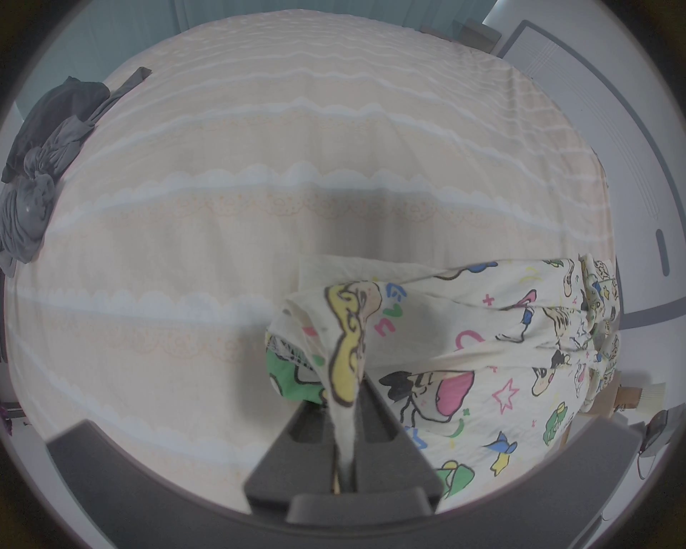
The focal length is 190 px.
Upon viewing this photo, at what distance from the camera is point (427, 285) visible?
91mm

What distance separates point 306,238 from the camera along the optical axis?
0.301ft

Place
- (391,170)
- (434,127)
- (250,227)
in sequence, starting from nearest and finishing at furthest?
(250,227)
(391,170)
(434,127)

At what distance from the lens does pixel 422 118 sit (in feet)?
0.448

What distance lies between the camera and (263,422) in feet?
0.231

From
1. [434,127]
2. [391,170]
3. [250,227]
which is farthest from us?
[434,127]

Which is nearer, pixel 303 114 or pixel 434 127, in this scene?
pixel 303 114

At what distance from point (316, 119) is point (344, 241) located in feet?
0.336

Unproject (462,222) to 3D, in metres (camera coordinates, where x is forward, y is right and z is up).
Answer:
(0.112, 0.083, 0.036)

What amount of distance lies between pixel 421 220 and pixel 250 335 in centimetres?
11.3

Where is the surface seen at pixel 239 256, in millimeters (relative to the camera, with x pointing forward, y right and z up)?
(85, -51, 9)

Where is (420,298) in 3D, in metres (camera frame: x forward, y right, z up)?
(0.089, 0.039, -0.012)

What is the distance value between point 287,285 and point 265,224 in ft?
0.111

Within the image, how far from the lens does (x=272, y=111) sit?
4.32 inches

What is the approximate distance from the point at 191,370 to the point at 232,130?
0.508 ft

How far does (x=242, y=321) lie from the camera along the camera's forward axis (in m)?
0.079

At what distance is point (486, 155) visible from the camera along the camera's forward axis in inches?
5.64

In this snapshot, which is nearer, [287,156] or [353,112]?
[287,156]

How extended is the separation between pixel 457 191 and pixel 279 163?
127 millimetres

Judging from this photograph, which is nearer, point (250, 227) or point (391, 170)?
point (250, 227)

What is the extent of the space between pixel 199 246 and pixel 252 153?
0.220 ft

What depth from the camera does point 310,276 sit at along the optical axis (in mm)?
90

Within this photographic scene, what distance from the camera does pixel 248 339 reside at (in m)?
0.078
